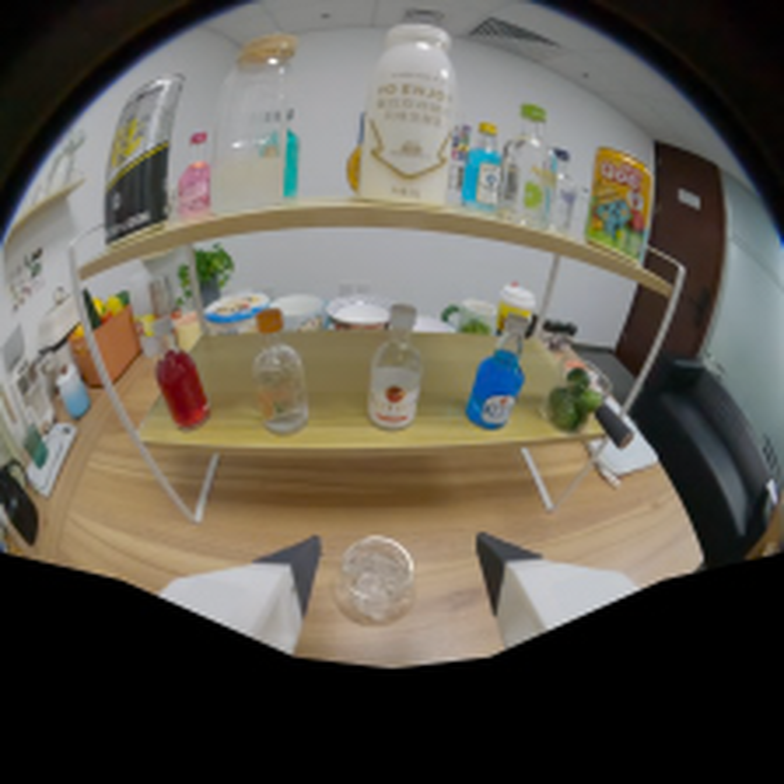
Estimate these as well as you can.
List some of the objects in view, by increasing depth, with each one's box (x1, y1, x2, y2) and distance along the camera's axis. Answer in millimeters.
clear glass bottle: [497, 105, 546, 228], 130 mm
pink bottle: [178, 133, 210, 220], 186 mm
clear glass bottle: [252, 308, 308, 434], 200 mm
red liquid bottle: [158, 350, 210, 430], 200 mm
clear glass bottle: [368, 304, 424, 430], 213 mm
clear glass bottle: [462, 122, 500, 214], 219 mm
blue liquid bottle: [466, 315, 528, 430], 229 mm
clear glass cup: [332, 536, 416, 626], 243 mm
clear glass cup: [539, 354, 612, 434], 243 mm
two-tier wooden shelf: [70, 200, 682, 522], 319 mm
yellow snack can: [497, 280, 536, 332], 636 mm

